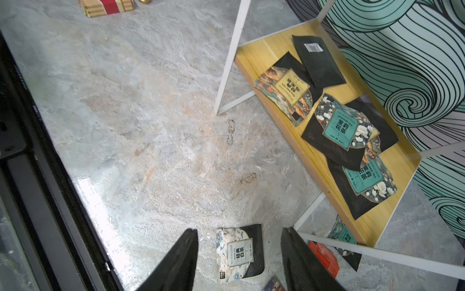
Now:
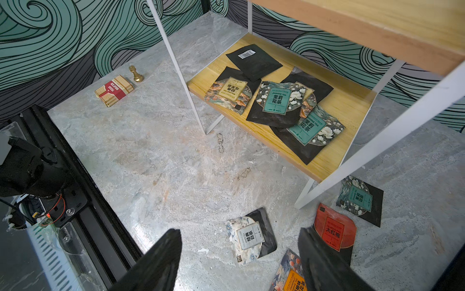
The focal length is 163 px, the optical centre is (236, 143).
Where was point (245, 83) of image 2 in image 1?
[307, 86]
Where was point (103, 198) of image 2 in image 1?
[52, 149]
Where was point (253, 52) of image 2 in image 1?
[321, 50]
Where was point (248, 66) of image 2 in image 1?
[315, 66]
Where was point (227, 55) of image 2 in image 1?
[292, 37]
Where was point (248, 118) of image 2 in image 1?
[303, 136]
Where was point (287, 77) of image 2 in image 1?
[352, 102]
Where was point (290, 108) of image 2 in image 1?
[354, 145]
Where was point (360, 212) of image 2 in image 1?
[344, 253]
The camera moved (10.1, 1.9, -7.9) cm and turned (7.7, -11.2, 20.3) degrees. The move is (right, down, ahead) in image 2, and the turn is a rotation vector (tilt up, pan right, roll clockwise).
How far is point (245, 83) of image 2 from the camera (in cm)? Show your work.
In image 1: (307, 86)
Lens distortion: small
With the camera's turn undone = (307, 86) rotated by (-7.7, 11.2, -20.3) degrees = (321, 78)
Parallax in x = 321 - 245 = 76 px
Pixels from centre = 321 - 236 = 85 px
Depth = (focal length * move right - pixels from centre * move ahead) / parallax = (163 * 10.1 - 85 * (-7.9)) / 76 = (1646.3 - (-671.5)) / 76 = 2317.8 / 76 = 30.5 cm
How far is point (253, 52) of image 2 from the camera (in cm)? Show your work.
In image 1: (321, 50)
Lens distortion: small, but non-square pixels can throw off triangulation
Estimated depth ~ 33.9 cm
